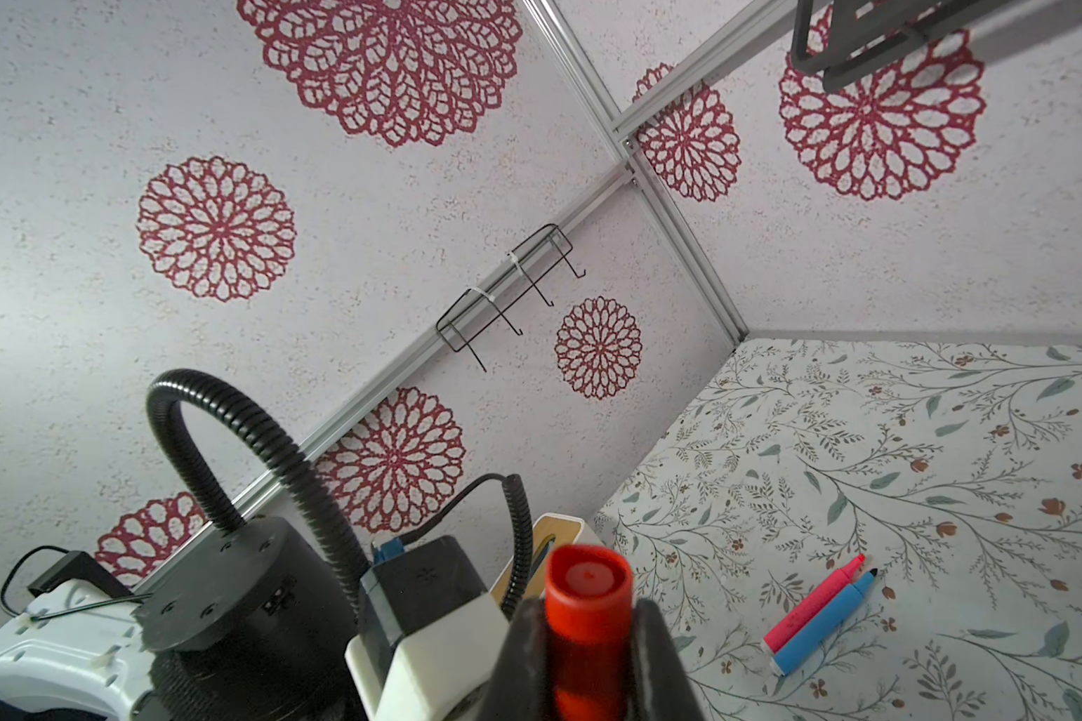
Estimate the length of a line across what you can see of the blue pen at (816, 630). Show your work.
Physical size ≈ 12.1 cm
Opposite edges: (776, 671), (877, 570)
Apparent size = √((877 - 776)² + (671 - 570)²) = 143 px
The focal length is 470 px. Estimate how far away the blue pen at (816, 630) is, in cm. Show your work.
Distance = focal length · physical size / apparent size = 470 · 12.1 / 143 = 39.8 cm
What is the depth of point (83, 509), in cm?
56.8
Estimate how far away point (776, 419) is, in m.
0.660
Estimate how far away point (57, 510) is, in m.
0.558
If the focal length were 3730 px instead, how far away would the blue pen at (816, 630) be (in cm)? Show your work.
Distance = focal length · physical size / apparent size = 3730 · 12.1 / 143 = 315.6 cm
